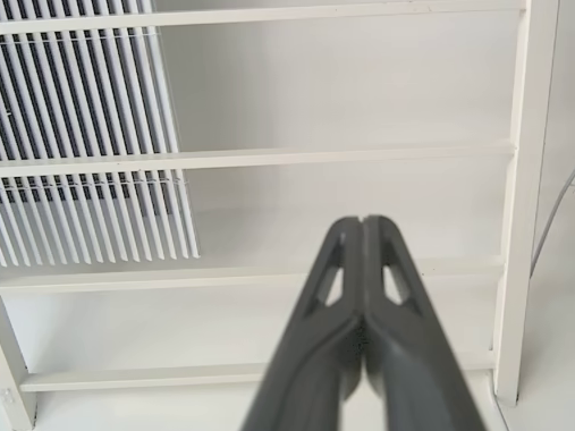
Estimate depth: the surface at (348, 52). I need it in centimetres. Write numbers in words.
Seventy-nine centimetres
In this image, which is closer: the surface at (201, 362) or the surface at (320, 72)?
The surface at (320, 72)
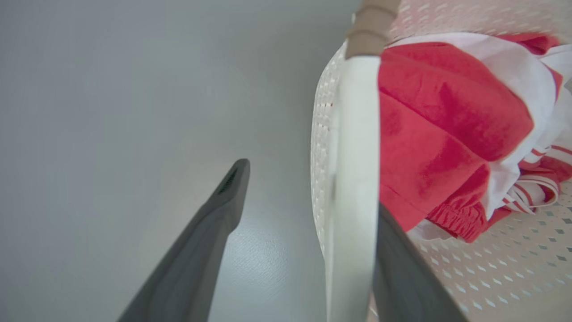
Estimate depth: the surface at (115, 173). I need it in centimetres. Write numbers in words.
Twenty-two centimetres
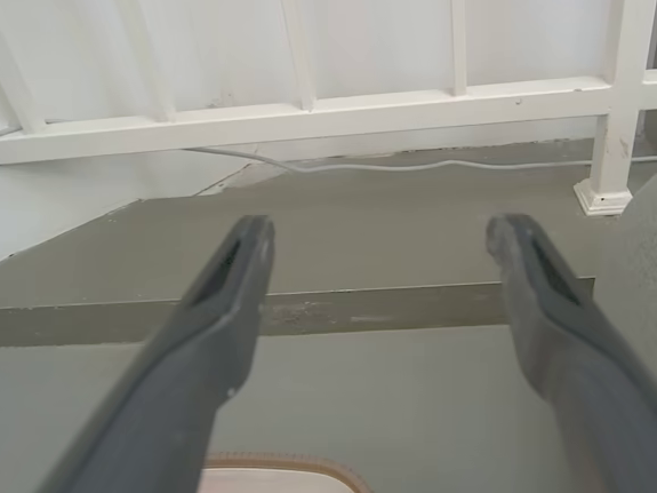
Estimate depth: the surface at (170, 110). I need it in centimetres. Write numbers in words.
Seventy-five centimetres
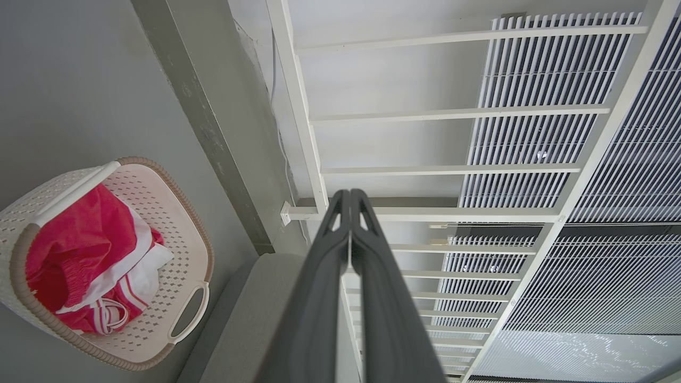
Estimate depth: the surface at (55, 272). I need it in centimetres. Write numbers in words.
Thirty-two centimetres
